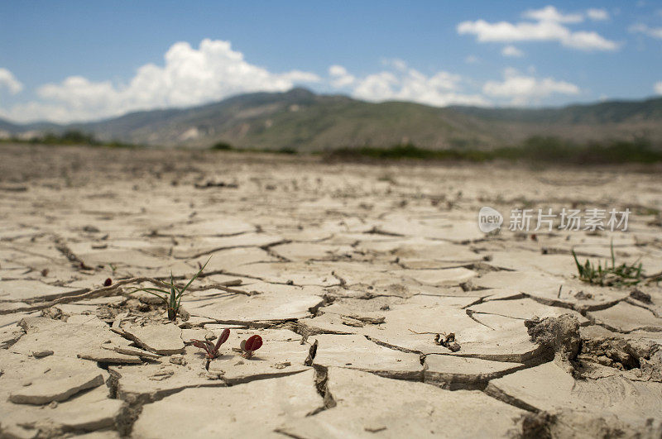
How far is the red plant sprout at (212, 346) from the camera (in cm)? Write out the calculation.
Edges: (191, 344), (230, 330)
Actual span ~ 3.6 cm
Apparent span = sqrt((230 - 191)**2 + (344 - 330)**2) = 41 px
Focal length ~ 510 px
Distance from the camera = focal length * actual span / apparent span = 510 * 3.6 / 41 = 44.8 cm
